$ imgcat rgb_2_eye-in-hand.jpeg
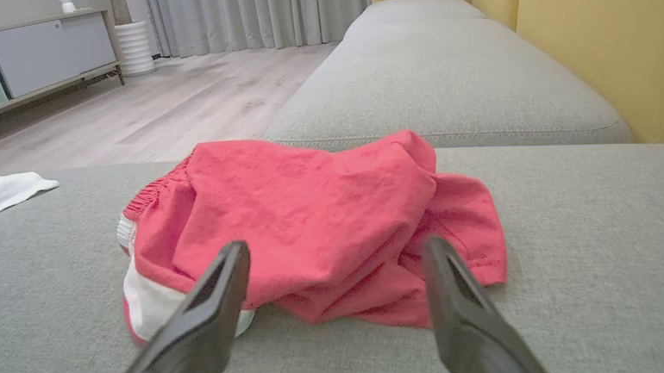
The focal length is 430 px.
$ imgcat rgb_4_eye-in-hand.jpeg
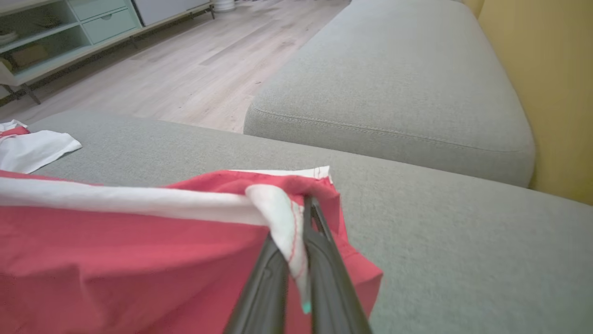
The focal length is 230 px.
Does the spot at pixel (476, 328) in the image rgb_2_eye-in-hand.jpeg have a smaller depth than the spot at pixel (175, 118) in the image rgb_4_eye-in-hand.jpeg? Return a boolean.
true

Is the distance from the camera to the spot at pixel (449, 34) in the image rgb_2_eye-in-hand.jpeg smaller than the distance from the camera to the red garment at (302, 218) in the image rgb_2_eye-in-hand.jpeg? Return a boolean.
false

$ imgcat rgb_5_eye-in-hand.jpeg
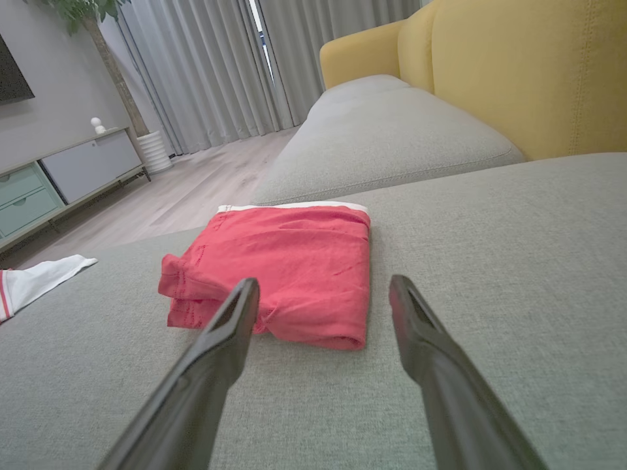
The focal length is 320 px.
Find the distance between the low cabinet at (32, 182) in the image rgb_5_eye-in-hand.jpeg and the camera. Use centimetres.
198.6

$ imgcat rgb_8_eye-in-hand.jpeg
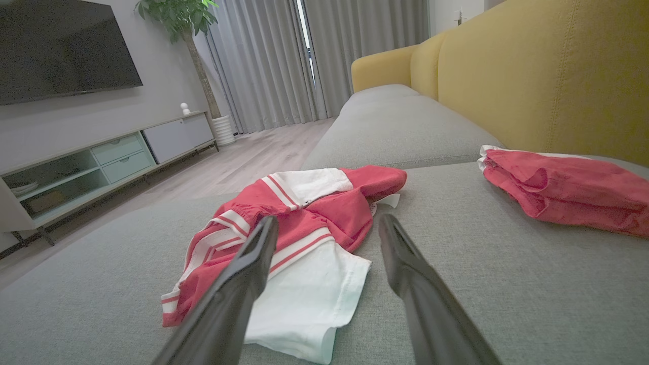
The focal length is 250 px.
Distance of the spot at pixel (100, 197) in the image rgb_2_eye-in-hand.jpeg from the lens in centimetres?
41.0

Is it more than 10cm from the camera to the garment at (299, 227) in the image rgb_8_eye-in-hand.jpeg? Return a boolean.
true

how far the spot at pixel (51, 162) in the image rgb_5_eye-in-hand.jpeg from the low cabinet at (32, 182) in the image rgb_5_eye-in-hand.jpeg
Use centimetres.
20.2

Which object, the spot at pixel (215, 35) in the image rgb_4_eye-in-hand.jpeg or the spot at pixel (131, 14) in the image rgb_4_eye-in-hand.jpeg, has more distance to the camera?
spot at pixel (215, 35) in the image rgb_4_eye-in-hand.jpeg

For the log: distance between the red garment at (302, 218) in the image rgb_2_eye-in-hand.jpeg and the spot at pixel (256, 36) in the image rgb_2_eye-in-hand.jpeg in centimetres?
384.5

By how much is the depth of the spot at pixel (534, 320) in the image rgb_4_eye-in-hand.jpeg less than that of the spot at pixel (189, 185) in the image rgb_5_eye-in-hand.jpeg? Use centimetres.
234.0

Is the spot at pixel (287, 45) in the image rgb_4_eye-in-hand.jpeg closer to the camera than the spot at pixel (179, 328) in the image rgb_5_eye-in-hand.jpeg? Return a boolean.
false

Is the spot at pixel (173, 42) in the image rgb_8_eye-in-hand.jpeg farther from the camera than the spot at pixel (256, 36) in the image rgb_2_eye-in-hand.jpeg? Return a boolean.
false

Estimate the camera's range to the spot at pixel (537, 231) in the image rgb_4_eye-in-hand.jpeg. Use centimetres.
21.1

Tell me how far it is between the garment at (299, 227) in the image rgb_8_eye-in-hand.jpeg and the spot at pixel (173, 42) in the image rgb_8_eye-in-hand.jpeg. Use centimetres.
379.1

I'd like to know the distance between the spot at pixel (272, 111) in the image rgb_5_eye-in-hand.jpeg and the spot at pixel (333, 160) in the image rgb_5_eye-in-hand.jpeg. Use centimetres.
324.5

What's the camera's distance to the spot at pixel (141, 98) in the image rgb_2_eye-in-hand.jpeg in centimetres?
255.0

